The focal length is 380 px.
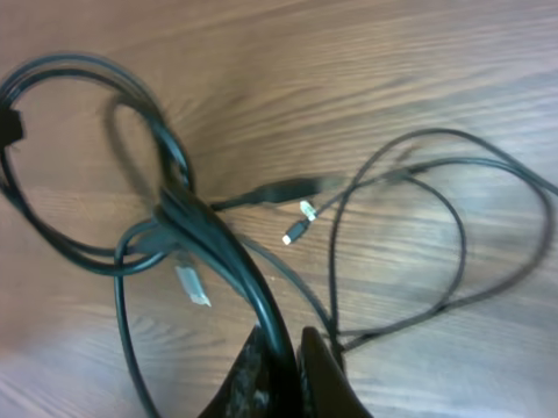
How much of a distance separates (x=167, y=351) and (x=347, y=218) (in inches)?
11.67

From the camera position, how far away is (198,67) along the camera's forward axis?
1.529 feet

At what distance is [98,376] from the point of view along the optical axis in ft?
1.840

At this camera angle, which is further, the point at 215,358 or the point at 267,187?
the point at 215,358

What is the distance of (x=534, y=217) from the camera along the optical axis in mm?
286

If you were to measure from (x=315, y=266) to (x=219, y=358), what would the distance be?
0.170 metres

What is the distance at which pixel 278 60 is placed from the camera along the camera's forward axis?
407 millimetres

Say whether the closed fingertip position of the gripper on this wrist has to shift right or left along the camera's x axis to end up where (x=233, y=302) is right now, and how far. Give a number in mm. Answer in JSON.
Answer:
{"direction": "left", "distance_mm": 56}

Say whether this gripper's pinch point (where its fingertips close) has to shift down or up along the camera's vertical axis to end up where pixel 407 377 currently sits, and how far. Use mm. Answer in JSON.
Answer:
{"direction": "down", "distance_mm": 119}

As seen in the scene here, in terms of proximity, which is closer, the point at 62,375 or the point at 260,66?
the point at 260,66

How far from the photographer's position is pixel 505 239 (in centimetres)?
29.7

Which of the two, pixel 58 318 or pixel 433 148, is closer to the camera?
pixel 433 148

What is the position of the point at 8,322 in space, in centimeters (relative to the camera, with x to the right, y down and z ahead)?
(-48.0, 20.2, 69.0)

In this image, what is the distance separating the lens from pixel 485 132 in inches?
11.98

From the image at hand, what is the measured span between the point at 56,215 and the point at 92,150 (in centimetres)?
13.3

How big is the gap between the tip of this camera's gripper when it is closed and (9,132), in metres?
0.190

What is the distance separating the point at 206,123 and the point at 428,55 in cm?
25.8

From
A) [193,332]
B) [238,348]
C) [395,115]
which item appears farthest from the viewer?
[193,332]

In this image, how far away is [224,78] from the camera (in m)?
0.445

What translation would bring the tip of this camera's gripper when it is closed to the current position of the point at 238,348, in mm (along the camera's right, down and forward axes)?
(-49, 125, 336)

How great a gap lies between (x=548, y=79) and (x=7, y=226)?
820 millimetres

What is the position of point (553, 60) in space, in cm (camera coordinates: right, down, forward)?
(21.4, -11.5, 28.0)

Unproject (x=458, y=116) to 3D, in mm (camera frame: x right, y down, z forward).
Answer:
(154, -79, 315)

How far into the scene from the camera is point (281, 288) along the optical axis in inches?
15.87

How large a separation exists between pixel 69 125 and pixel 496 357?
0.640 meters

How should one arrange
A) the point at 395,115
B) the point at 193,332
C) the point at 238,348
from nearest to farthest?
the point at 395,115 < the point at 238,348 < the point at 193,332

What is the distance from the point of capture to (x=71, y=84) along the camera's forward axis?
600 mm
